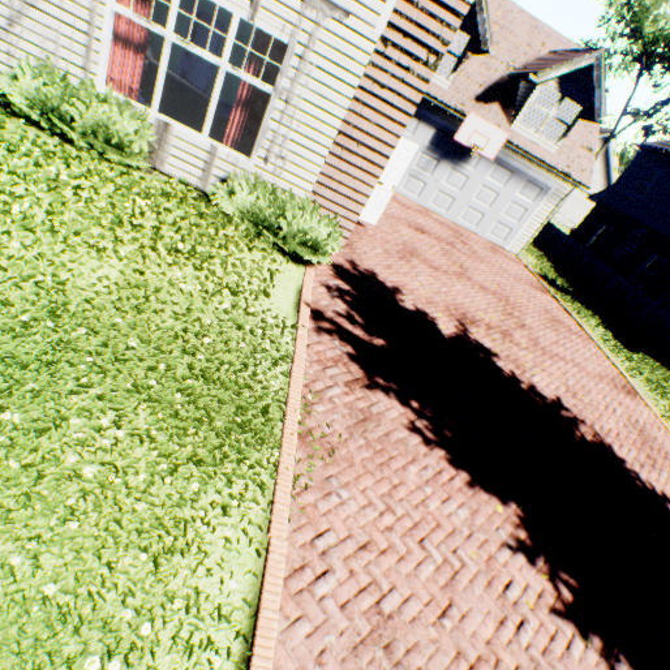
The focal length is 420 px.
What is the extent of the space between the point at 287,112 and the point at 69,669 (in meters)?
7.86

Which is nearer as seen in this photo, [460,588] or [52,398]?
[52,398]

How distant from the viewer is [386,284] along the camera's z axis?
9.64 m

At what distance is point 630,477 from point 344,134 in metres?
8.54

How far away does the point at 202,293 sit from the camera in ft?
20.3

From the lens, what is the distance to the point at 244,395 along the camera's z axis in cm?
520

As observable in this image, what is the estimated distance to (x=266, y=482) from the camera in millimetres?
4528

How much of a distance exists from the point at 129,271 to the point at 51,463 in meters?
2.98

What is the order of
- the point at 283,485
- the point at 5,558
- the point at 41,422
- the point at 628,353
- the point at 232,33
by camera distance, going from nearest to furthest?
1. the point at 5,558
2. the point at 41,422
3. the point at 283,485
4. the point at 232,33
5. the point at 628,353

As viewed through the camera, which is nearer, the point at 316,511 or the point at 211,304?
the point at 316,511

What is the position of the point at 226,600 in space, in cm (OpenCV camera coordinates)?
(-97, 236, 353)

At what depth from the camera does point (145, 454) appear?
405 centimetres

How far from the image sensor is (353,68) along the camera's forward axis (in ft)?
23.3

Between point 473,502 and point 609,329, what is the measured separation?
1342cm

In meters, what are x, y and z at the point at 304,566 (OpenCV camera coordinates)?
(-0.31, 2.33, 4.05)

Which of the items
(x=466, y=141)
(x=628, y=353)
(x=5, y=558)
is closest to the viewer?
(x=5, y=558)

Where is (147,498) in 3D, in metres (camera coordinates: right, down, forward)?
(-1.76, 1.53, 3.73)

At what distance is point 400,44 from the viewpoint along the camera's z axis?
7.41m

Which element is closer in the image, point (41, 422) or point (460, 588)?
point (41, 422)

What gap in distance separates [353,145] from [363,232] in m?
3.60

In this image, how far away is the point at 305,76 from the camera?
23.5 ft

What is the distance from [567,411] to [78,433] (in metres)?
9.09

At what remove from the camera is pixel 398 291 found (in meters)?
9.67
